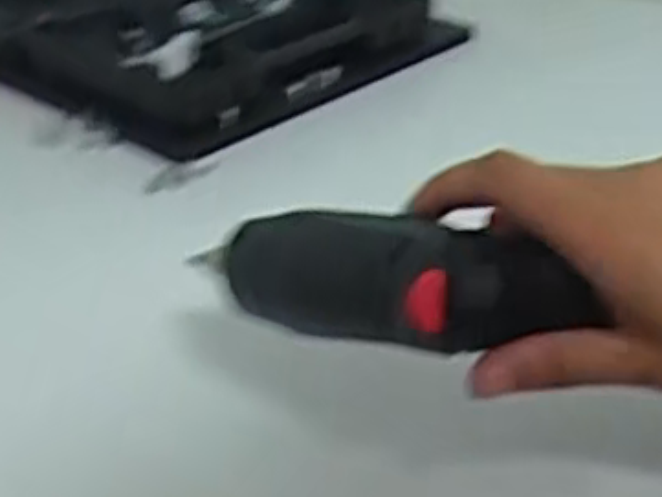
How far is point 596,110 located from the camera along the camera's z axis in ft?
3.196

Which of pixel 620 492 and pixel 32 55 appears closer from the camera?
pixel 620 492

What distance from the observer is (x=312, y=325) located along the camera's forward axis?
1.146 feet

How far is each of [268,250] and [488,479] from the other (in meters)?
0.104

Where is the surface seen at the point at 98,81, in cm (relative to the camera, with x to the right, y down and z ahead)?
(-13.1, -9.4, 59.1)

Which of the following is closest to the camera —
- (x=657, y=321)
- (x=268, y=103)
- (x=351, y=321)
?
(x=657, y=321)

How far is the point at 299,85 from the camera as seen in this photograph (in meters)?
0.593

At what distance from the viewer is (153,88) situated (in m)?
0.578

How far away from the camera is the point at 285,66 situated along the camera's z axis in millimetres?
598

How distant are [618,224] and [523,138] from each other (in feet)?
2.465

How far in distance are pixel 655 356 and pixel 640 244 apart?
0.032m

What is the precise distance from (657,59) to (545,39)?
9.9 cm

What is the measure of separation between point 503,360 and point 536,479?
2.44 inches

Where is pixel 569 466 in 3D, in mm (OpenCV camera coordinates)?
(78, 71, 346)

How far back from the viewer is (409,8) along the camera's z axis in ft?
2.341

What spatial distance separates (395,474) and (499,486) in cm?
3.4

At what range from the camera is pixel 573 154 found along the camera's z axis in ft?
3.450

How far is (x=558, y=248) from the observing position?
0.989 ft

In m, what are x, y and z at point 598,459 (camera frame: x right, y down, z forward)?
(0.088, 0.069, 0.348)

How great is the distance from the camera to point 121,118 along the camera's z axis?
22.73 inches

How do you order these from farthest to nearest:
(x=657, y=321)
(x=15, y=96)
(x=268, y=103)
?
(x=15, y=96), (x=268, y=103), (x=657, y=321)

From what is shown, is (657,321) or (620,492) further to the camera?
(620,492)
